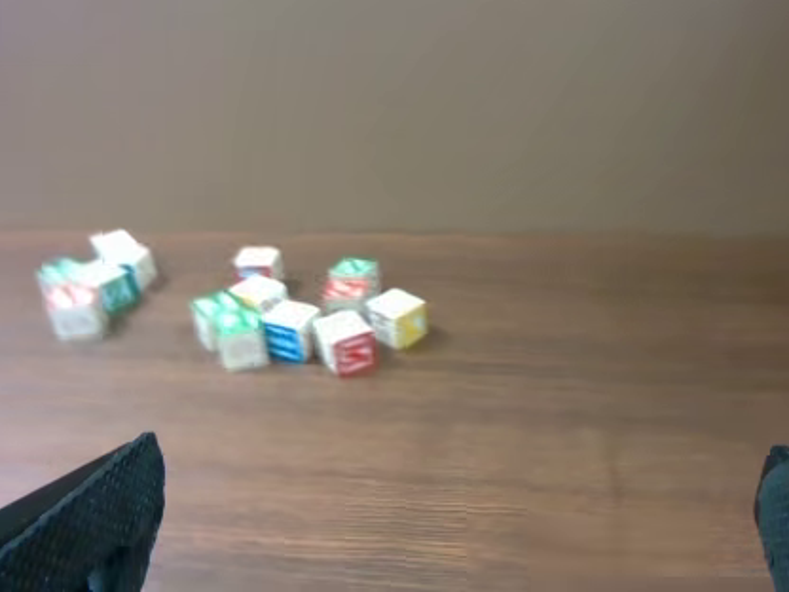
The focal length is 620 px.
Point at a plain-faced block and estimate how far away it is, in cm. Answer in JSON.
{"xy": [397, 310], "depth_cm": 44.6}
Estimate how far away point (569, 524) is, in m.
0.311
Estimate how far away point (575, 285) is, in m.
0.534
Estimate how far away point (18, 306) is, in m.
0.512
